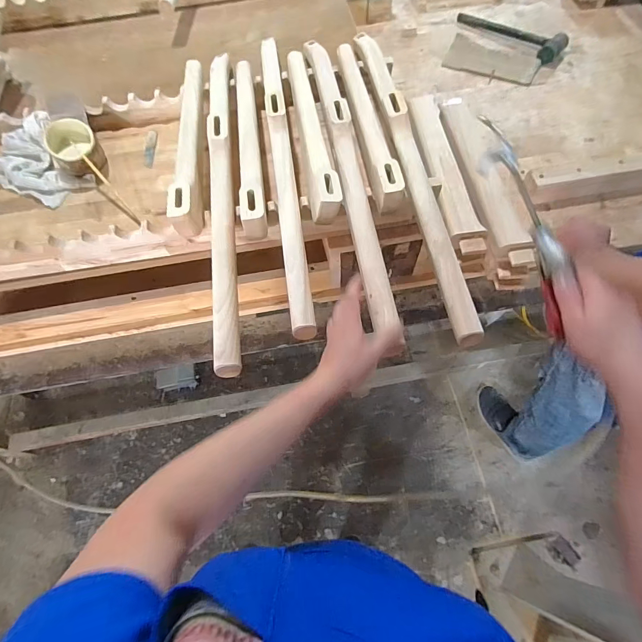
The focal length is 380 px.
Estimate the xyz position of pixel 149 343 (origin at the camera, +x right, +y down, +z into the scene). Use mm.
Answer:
(-339, 45, 743)

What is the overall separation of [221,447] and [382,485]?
1076 mm

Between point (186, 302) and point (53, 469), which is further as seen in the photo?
point (53, 469)

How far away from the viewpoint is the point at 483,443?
1335 mm

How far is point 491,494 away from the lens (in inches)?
49.59

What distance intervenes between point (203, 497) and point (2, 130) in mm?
839

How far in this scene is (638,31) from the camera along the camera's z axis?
1082 mm

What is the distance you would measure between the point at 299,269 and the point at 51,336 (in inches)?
22.12

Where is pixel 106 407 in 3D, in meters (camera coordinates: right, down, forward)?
(-0.882, 0.354, 1.541)

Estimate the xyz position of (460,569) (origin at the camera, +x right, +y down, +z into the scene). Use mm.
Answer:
(431, 767, 1159)

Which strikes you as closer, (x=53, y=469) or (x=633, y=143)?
(x=633, y=143)

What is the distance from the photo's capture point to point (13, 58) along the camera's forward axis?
903 millimetres

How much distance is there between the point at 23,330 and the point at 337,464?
100.2 centimetres

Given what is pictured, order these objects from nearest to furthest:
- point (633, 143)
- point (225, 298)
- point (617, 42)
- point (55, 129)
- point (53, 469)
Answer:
point (225, 298) → point (55, 129) → point (633, 143) → point (617, 42) → point (53, 469)

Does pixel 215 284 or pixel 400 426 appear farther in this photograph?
pixel 400 426

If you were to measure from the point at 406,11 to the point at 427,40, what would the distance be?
22.3cm

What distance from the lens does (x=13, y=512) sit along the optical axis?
1316 millimetres

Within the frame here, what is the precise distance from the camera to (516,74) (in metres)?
1.015

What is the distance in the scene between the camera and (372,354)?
1.413 feet

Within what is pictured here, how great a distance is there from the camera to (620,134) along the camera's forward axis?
2.948 feet

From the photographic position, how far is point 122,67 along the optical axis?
0.892 metres

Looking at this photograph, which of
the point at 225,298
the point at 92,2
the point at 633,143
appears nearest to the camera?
the point at 225,298

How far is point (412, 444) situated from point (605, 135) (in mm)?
1057
